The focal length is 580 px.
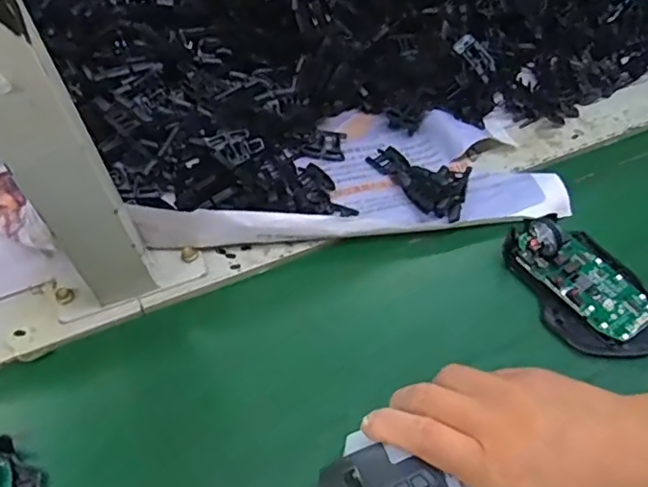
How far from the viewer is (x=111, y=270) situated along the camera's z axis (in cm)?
36.7

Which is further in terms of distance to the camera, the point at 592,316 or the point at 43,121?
the point at 592,316

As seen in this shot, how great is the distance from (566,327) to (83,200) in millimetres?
302

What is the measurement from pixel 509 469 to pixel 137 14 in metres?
0.426

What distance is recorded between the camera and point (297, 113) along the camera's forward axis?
479 millimetres

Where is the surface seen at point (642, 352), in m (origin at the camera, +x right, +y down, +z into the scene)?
(0.199, 0.067, 0.346)

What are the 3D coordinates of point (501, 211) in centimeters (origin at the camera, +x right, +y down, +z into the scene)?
(13.4, -2.4, 42.2)

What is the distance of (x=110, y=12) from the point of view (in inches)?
17.84

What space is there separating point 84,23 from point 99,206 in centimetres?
19.6

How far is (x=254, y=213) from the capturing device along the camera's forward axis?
0.398 metres

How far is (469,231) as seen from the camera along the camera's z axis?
0.413 meters

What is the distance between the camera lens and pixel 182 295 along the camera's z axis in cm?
40.4

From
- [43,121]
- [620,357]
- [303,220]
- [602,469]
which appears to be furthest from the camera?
[303,220]

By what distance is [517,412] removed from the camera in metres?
0.265

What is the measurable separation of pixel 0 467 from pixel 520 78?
487 mm

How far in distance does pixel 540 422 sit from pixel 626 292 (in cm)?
15.7

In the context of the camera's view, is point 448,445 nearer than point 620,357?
Yes

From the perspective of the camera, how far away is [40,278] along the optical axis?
1.358ft

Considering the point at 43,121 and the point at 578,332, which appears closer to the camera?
the point at 43,121

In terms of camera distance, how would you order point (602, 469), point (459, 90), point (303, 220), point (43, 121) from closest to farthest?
point (602, 469) → point (43, 121) → point (303, 220) → point (459, 90)

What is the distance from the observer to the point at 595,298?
369mm

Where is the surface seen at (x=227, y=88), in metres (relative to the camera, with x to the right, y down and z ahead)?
(-0.079, -0.131, 0.498)

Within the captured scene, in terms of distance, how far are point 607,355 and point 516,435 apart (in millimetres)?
125
